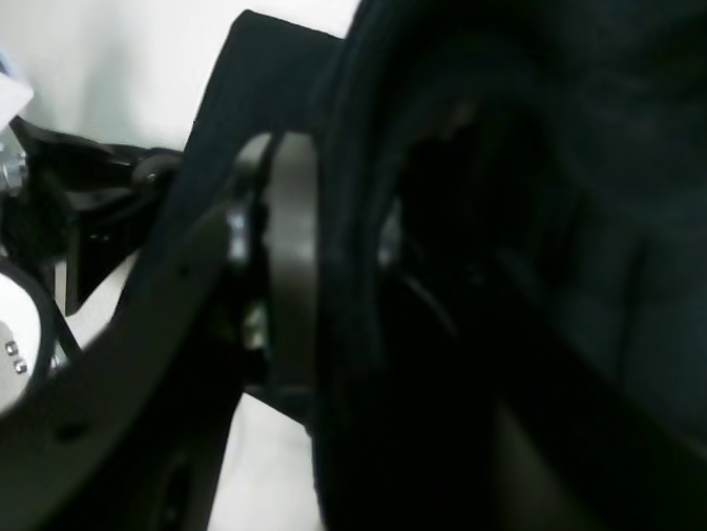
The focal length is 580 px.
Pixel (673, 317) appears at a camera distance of 8.3 inches.
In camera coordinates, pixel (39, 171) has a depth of 10.3 inches.
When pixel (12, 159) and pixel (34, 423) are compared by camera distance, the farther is pixel (12, 159).
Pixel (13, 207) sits 10.0 inches from the camera.
